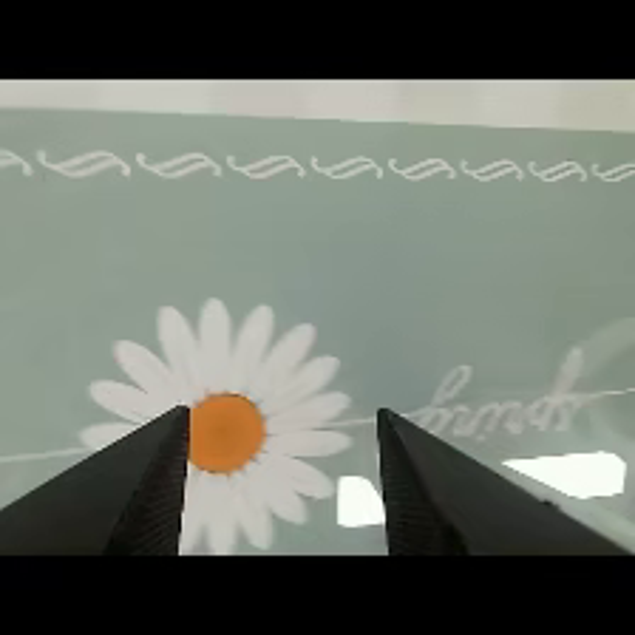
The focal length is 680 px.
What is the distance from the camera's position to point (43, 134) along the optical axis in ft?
0.802

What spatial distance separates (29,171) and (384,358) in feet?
0.550

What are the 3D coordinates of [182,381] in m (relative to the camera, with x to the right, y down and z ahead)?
(-0.048, 0.022, 0.286)

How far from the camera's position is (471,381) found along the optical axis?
0.331 m

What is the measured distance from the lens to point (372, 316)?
0.305 m

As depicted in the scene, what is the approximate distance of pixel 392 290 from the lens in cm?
30.5

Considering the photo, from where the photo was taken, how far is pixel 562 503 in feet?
1.213

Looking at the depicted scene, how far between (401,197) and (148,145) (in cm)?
10.8

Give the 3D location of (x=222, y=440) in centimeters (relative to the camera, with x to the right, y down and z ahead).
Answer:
(-3.2, 4.9, 29.9)

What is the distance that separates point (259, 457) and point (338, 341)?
0.064 m

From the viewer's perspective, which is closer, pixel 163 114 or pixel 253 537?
pixel 163 114

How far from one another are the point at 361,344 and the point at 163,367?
0.089 meters

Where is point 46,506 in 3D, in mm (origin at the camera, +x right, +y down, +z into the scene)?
(-28, 20, 76)

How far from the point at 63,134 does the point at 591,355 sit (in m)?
0.269

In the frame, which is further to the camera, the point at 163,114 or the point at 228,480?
the point at 228,480

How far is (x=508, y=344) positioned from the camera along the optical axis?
13.05 inches

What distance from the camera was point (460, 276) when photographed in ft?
1.028

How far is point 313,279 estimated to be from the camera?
292 mm

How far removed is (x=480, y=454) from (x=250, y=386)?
0.129m

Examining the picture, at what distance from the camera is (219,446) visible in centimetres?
30.0
